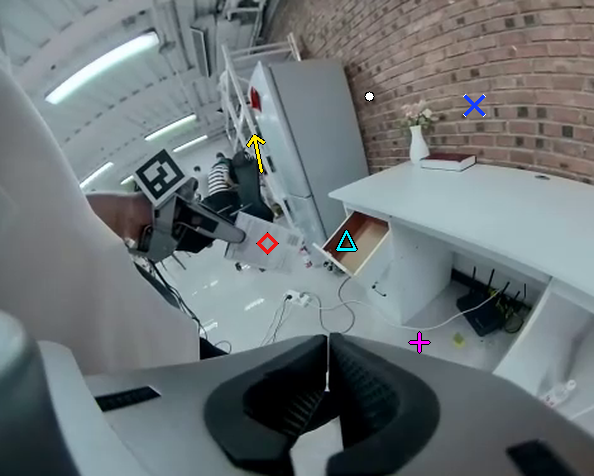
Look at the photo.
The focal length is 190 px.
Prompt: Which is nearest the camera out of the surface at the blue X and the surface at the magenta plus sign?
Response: the surface at the blue X

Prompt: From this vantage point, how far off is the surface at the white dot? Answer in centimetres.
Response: around 108.7cm

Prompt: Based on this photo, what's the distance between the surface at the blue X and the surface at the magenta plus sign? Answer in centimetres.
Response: around 124.5cm

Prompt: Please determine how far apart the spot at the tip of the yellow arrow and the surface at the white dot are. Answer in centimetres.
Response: around 99.1cm

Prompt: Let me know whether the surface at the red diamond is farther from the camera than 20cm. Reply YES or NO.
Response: YES

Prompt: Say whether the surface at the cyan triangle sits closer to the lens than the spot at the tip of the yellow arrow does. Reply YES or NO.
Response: YES

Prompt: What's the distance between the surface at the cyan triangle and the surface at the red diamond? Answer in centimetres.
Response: around 73.9cm

